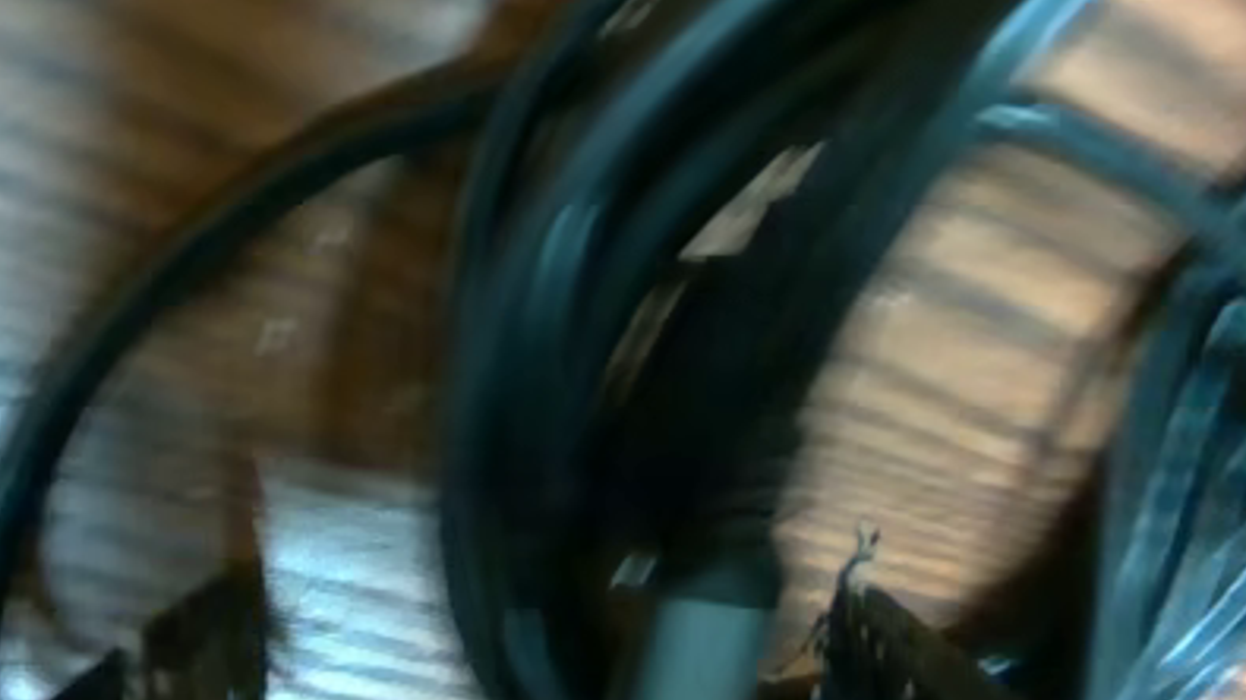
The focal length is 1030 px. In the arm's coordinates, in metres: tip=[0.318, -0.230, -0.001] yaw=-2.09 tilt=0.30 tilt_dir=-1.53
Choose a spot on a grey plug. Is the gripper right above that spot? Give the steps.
Grey plug: pixel (686, 644)
Spot straight below the gripper: (548, 632)
Offset right in the picture ≈ 0.012 m
Offset up in the picture ≈ 0.002 m
Picture right, in the arm's axes = (cos(yaw), sin(yaw)) = (cos(-2.09), sin(-2.09)) = (-0.496, -0.868)
Picture up, in the arm's axes = (-sin(yaw), cos(yaw)) = (0.868, -0.496)
Move = offset right × picture right + offset up × picture up = 0.012 × (-0.496, -0.868) + 0.002 × (0.868, -0.496) = (-0.004, -0.011) m
Target = tip + move = (0.318, -0.230) + (-0.004, -0.011) = (0.314, -0.241) m
Distance to move = √((-0.004)² + (-0.011)²) = 0.012 m
Lined up (within 0.02 m)? 0.012 < 0.02, so yes
